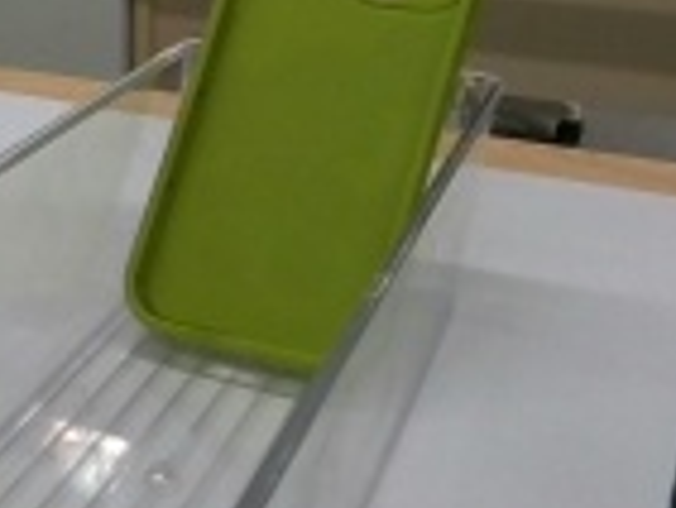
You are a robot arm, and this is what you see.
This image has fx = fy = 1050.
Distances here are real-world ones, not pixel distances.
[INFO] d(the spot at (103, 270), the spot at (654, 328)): 17 centimeters
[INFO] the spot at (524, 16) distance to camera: 147 centimeters
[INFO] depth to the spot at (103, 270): 31 centimeters
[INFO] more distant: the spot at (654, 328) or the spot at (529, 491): the spot at (654, 328)
